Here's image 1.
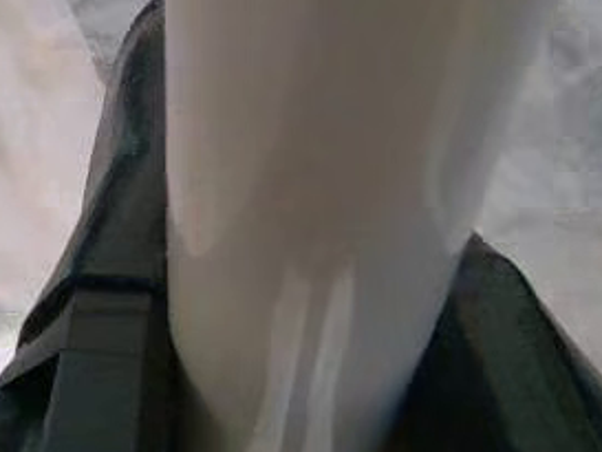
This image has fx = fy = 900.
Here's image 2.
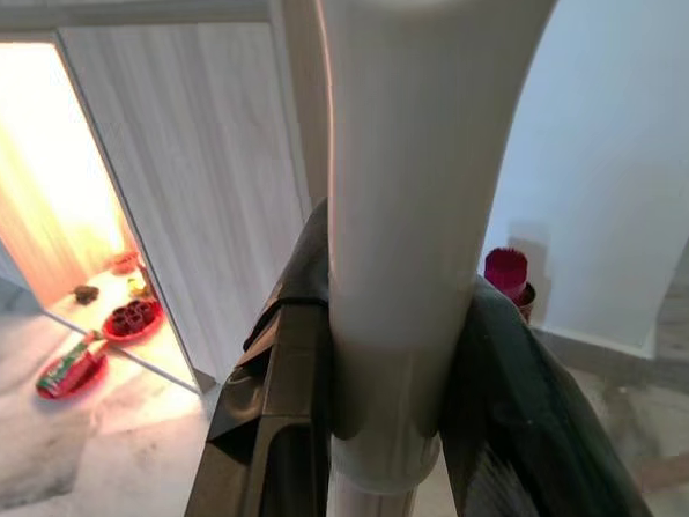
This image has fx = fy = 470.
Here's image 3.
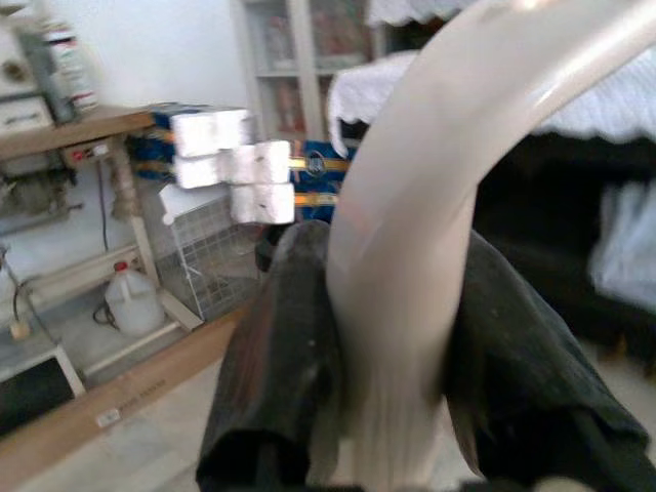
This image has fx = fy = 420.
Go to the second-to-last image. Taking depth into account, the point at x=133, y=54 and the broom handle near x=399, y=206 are 64.0 centimeters apart.
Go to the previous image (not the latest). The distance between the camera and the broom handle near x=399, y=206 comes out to 5.8 centimeters.
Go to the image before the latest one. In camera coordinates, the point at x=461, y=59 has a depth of 5.9 centimeters.
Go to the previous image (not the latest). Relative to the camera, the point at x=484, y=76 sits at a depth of 6.0 centimeters.
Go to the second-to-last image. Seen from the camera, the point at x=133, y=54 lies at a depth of 58.3 centimeters.
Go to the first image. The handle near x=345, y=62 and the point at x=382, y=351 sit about 2.2 centimeters from each other.
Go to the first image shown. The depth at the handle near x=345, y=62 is 6.1 centimeters.
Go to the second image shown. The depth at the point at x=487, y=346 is 6.3 centimeters.
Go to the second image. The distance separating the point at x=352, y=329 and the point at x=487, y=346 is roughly 1.9 centimeters.
